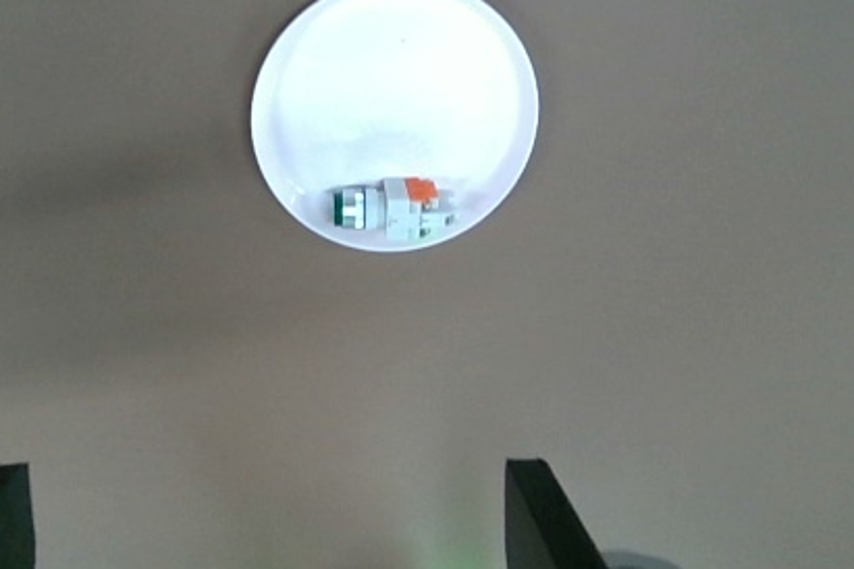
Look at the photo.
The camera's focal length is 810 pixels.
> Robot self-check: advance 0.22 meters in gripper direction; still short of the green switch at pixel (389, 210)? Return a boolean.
true
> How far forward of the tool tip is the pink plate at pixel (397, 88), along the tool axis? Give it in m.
0.374 meters
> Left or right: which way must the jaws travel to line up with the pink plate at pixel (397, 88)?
right
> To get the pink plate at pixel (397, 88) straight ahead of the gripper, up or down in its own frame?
up
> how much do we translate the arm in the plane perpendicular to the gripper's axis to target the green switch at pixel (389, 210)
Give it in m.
right by 0.058 meters, up by 0.000 meters
